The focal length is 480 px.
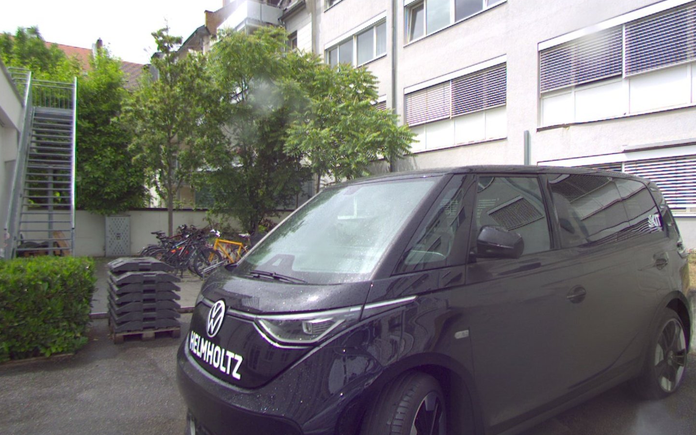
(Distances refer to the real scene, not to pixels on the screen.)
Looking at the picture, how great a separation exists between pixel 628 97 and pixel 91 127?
59.6ft

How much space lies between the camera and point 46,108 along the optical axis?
1373cm

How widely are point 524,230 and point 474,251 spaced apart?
1051mm

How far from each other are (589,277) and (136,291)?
16.3 ft

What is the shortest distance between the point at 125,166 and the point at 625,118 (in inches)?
619

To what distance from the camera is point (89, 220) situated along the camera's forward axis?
1704 cm

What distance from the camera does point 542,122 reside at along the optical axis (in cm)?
1320

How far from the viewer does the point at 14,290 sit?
16.3ft

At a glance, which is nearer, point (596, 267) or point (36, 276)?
point (596, 267)

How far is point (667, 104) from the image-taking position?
1082cm

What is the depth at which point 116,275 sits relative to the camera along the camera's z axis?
20.6ft

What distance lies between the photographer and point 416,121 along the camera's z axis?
16917mm

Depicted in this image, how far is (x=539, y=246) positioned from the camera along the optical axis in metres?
3.40

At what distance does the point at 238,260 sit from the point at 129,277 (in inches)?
112

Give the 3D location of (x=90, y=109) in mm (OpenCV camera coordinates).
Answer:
(-9225, -3707, 16890)

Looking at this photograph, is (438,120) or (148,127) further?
(438,120)

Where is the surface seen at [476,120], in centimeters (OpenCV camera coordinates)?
(392, -287, 1501)

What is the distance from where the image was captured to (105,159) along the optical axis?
53.3ft

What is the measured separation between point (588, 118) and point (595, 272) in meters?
10.0

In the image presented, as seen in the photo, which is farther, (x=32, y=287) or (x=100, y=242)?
(x=100, y=242)

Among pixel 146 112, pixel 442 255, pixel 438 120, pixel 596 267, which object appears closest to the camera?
pixel 442 255

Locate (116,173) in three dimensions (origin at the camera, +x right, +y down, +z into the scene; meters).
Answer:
(-8.15, -1.47, 16.56)

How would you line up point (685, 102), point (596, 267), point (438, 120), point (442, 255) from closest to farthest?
point (442, 255)
point (596, 267)
point (685, 102)
point (438, 120)
